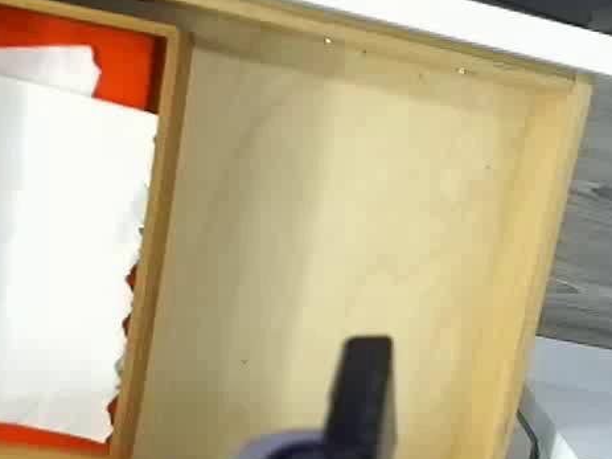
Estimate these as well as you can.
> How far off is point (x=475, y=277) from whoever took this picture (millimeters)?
598
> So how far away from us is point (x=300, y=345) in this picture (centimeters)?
61
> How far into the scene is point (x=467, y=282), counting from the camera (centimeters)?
60
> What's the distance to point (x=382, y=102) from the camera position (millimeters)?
583
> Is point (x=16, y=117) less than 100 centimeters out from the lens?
yes
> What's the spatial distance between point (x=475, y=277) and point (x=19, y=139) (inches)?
11
